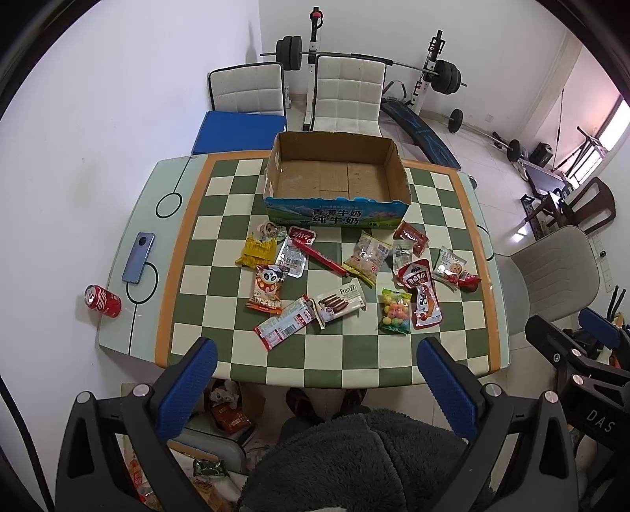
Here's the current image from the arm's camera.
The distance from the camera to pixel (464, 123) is 2.00m.
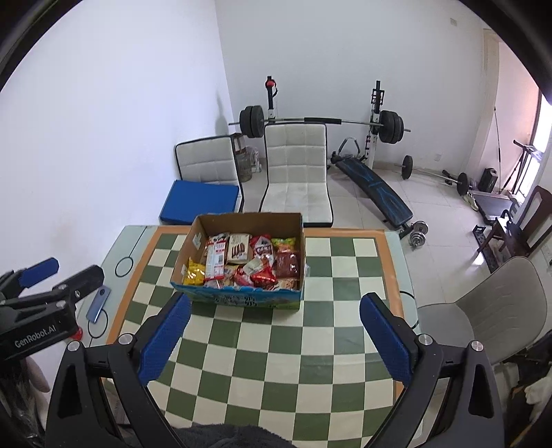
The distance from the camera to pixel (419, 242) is 1.40m.
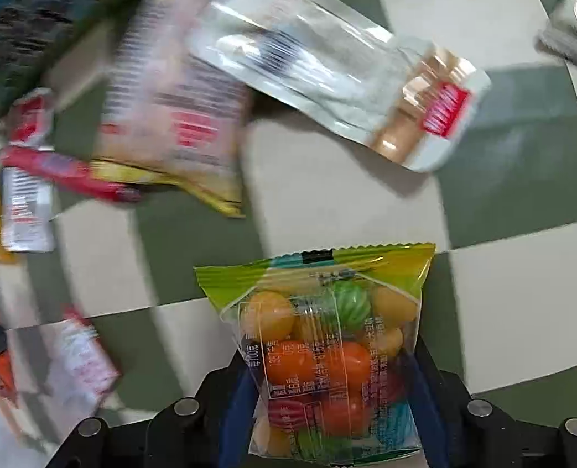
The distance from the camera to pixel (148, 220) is 0.17m.
